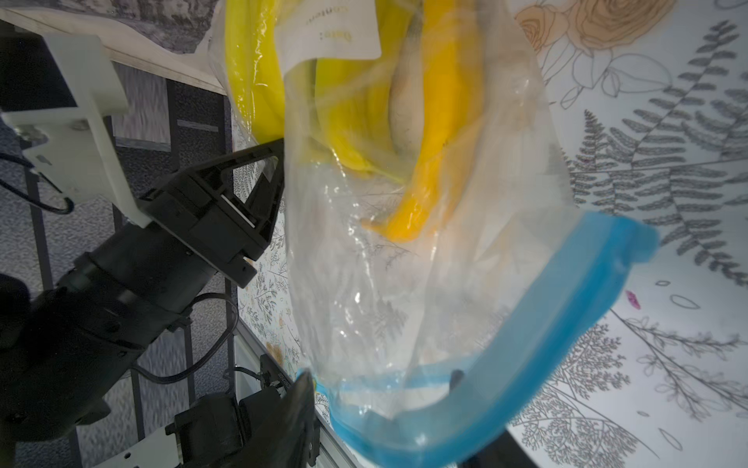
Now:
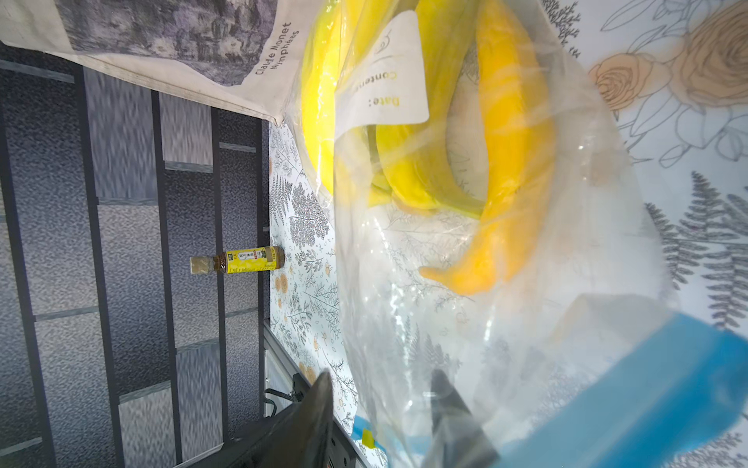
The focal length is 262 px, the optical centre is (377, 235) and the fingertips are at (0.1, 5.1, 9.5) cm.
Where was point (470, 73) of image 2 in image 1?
[413, 34]
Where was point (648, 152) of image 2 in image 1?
[552, 96]
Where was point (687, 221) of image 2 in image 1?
[581, 155]
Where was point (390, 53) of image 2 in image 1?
out of view
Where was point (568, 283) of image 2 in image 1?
[492, 225]
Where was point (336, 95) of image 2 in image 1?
[277, 30]
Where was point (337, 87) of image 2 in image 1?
[279, 22]
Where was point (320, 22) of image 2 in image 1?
out of view
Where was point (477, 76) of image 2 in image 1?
[419, 34]
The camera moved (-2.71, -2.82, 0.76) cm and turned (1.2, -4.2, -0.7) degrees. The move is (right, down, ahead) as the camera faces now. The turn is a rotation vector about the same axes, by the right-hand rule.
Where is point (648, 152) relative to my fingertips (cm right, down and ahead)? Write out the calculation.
Same point in image 1: (552, 96)
Lens distortion: small
Without the rotation = (552, 96) rotated by (-1.2, 4.2, 0.7) degrees = (581, 98)
Shift in x = 581 - 648 = -67 px
Pixels from centre = 581 - 377 = 204 px
Depth = (focal length * move right - pixels from centre * move ahead) / shift = (262 * (-2.71) - 204 * 0.76) / (-67) = (-710.02 - 155.04) / (-67) = -865.06 / (-67) = 12.9 cm
Right of the camera: about 13.4 cm
Down from the camera: about -3.9 cm
From the fingertips = (right, down, depth) - fingertips = (13.4, -3.9, 12.9) - (0.1, 5.1, 9.5) = (13.3, -9.0, 3.4) cm
If I closed now, would that point be between the fingertips? no
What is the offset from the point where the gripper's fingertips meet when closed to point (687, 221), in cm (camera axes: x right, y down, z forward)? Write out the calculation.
Same point in image 1: (581, 155)
Lens distortion: small
Without the rotation = (581, 155) rotated by (-1.2, 4.2, 0.7) degrees = (613, 159)
Shift in x = 613 - 687 = -74 px
Pixels from centre = 613 - 377 = 236 px
Depth = (focal length * move right - pixels from centre * move ahead) / shift = (262 * (-2.71) - 236 * 0.76) / (-74) = (-710.02 - 179.36) / (-74) = -889.38 / (-74) = 12.0 cm
Right of the camera = (x - centre x) * depth / focal length = (687 - 377) * 12.0 / 262 = 14.2 cm
Down from the camera = (y - centre y) * depth / focal length = (221 - 235) * 12.0 / 262 = -0.6 cm
From the fingertips = (right, down, depth) - fingertips = (14.2, -0.6, 12.0) - (0.1, 5.1, 9.5) = (14.1, -5.7, 2.5) cm
If I closed now, would that point be between the fingertips? no
